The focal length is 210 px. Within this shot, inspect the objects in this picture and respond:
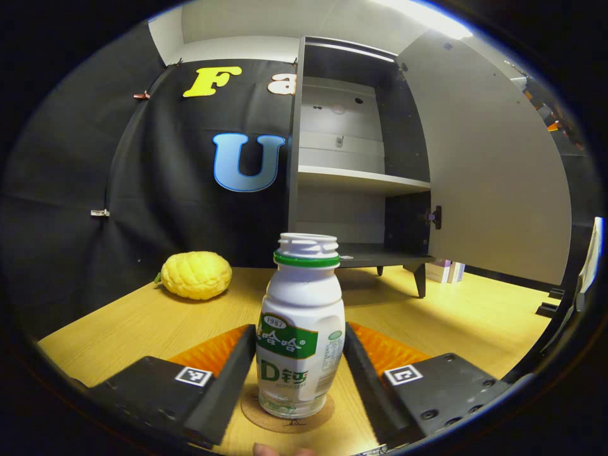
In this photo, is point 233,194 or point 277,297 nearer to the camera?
point 277,297

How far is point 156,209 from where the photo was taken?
0.453m

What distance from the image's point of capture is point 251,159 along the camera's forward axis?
50.6cm

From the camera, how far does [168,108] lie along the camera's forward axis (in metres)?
0.420

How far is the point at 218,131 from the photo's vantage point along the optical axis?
47.9cm

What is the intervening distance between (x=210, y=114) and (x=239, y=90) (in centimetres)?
13.5

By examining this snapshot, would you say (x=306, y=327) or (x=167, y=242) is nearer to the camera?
(x=306, y=327)

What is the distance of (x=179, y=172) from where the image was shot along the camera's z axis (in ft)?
1.517

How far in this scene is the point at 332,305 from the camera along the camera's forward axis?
78mm

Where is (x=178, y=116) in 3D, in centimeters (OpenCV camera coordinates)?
(-37.4, -38.7, 43.9)

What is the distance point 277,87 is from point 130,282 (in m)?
0.844

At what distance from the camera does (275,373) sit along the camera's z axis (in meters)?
0.074

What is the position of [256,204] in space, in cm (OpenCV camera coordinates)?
(-12.4, -6.9, 51.8)

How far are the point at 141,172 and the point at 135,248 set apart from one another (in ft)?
0.832

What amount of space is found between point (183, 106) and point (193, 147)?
18.6cm

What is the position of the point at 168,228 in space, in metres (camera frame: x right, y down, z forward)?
(-0.370, 0.000, 0.468)

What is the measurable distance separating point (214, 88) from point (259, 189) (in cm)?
43.3

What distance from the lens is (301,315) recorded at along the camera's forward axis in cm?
7.3

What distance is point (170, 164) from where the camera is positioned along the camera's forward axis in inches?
17.78

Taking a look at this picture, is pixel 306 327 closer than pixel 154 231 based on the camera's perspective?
Yes

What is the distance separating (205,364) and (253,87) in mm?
722
